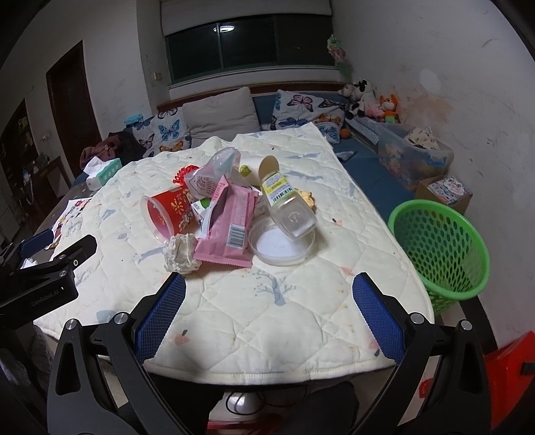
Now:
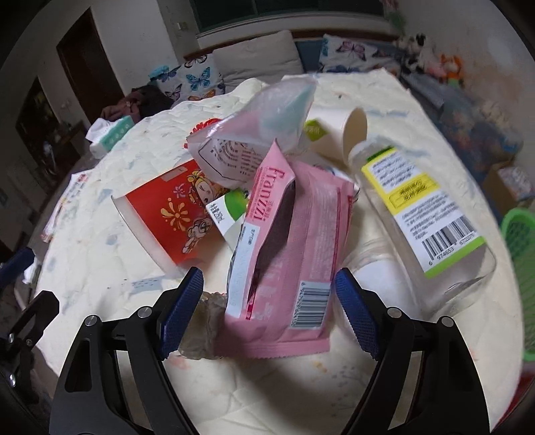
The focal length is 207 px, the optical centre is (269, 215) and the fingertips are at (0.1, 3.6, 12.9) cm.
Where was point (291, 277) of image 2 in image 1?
[226, 222]
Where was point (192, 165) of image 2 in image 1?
[184, 186]
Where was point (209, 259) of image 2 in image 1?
[191, 232]
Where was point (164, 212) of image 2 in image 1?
[172, 204]
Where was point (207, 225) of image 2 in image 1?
[190, 215]
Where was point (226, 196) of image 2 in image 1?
[200, 200]
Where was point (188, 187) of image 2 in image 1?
[183, 195]
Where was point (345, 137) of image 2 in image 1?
[259, 172]
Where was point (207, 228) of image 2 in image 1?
[190, 217]
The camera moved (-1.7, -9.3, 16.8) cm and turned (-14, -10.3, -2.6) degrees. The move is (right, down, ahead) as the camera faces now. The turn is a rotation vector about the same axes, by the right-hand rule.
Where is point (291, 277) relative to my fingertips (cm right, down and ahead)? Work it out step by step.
Match in image 1: (226, 222)
Lens distortion: small
Without the rotation = (226, 222) rotated by (14, 10.3, 2.6) degrees = (264, 170)
Disparity in y = 170 - 277 = -107 px
Pixels from centre = 170 - 215 = -45 px
Depth = (focal length * move down - pixels from centre * move ahead) / disparity = (207 * (-9.3) - (-45) * 16.8) / (-107) = (-1925.1 - (-756)) / (-107) = -1169.1 / (-107) = 10.9 cm
Right of the camera = (x - centre x) * depth / focal length = (291 - 269) * 10.9 / 207 = 1.2 cm
Down from the camera = (y - centre y) * depth / focal length = (277 - 215) * 10.9 / 207 = 3.3 cm
Offset = (right, down, depth) - fingertips = (1.2, 3.3, 10.9) - (0.1, 3.6, 12.9) = (1.1, -0.3, -2.0) cm
Between the fingers? yes
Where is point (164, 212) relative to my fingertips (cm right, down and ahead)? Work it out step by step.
Match in image 1: (172, 204)
Lens distortion: small
Without the rotation = (172, 204) rotated by (14, 10.3, 2.6) degrees = (213, 150)
Disparity in y = 150 - 212 = -62 px
Pixels from centre = 150 - 215 = -65 px
Depth = (focal length * move down - pixels from centre * move ahead) / disparity = (207 * (-9.3) - (-65) * 16.8) / (-62) = (-1925.1 - (-1092)) / (-62) = -833.1 / (-62) = 13.4 cm
Right of the camera ~ -7.4 cm
Down from the camera ~ -0.2 cm
Offset = (right, down, depth) - fingertips = (-7.4, -0.2, 13.4) - (0.1, 3.6, 12.9) = (-7.5, -3.8, 0.5) cm
Between the fingers? no
